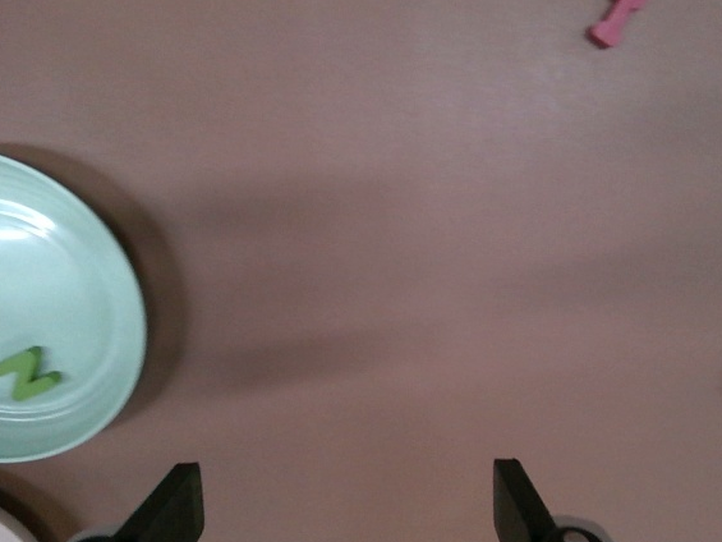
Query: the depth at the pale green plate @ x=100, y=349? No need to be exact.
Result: It's about 13 in away.
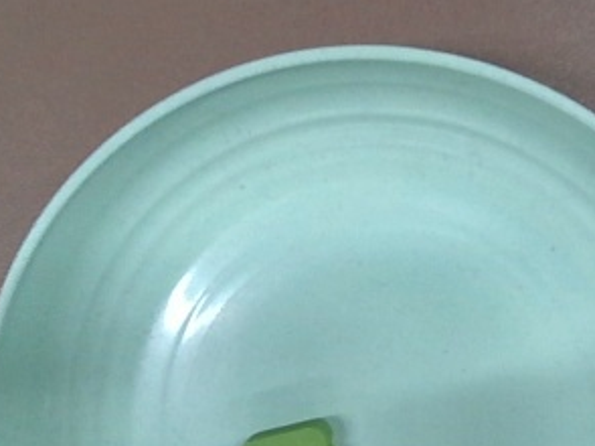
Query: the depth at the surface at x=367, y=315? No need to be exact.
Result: It's about 8 in away.
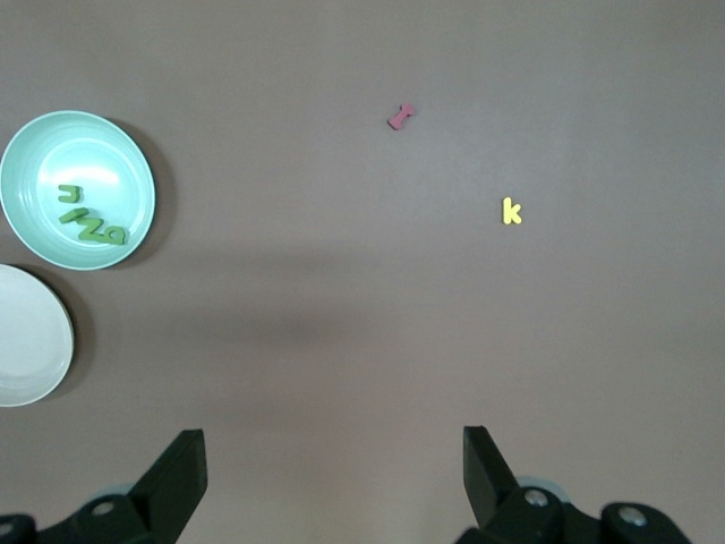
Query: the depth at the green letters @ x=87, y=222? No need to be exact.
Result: It's about 22 in away.
